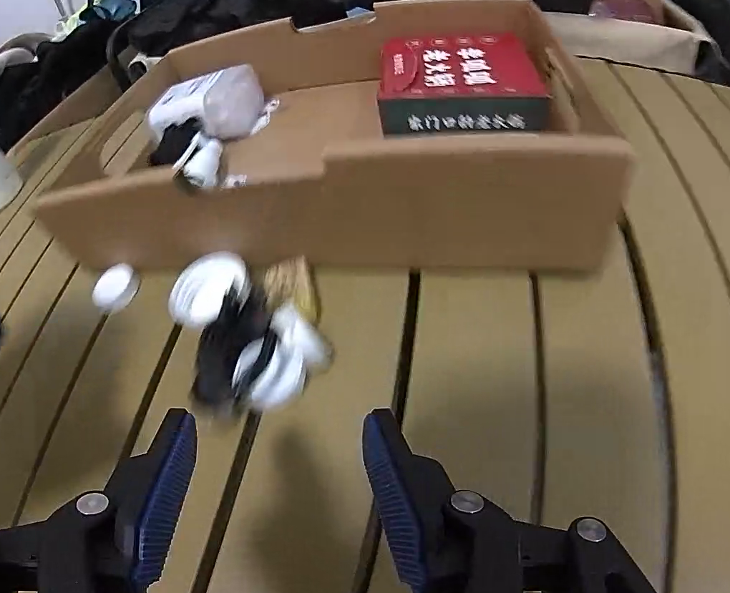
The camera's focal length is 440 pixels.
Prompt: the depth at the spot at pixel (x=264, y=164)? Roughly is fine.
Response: Maybe 28 centimeters.

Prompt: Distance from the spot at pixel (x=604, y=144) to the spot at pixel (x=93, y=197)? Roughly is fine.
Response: 23 centimeters or so.

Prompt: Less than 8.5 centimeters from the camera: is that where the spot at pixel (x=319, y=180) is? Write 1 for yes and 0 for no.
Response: 0

